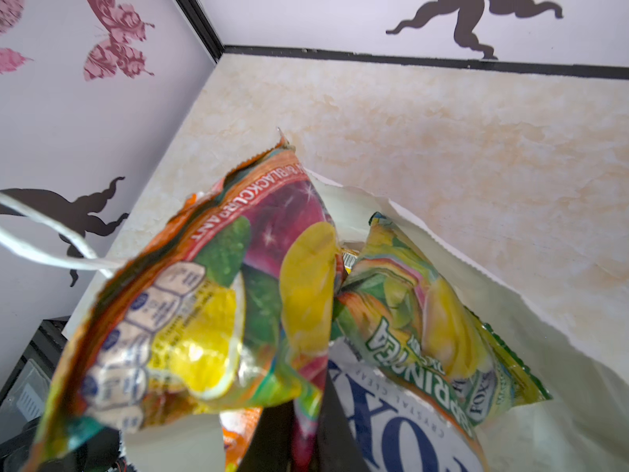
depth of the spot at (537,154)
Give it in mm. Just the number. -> 386
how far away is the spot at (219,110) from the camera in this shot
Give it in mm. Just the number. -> 595
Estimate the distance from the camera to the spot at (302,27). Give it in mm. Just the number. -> 552
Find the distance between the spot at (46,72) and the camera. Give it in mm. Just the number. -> 430
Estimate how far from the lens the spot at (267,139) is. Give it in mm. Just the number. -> 528
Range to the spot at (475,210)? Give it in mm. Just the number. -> 385
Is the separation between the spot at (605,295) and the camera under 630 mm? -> Yes
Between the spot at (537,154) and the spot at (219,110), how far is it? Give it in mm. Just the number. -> 601
